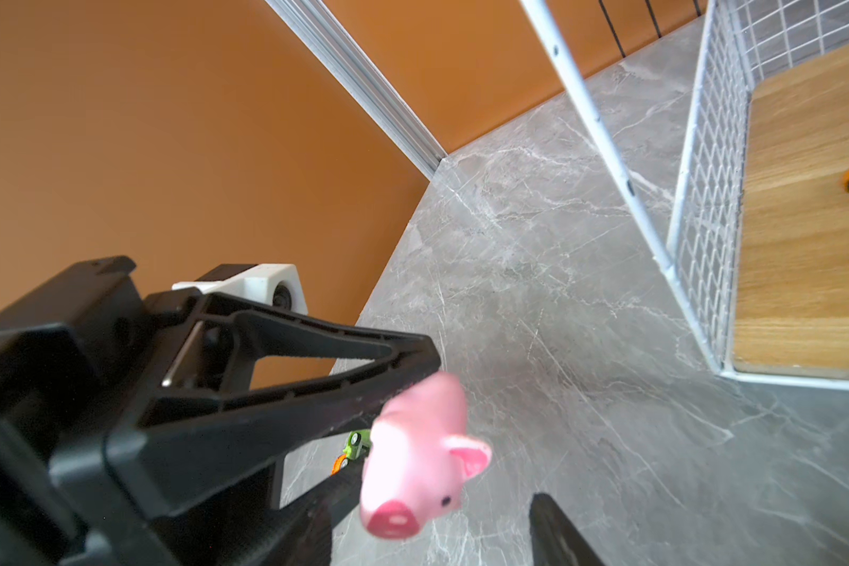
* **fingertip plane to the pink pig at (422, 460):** 0.6 centimetres.
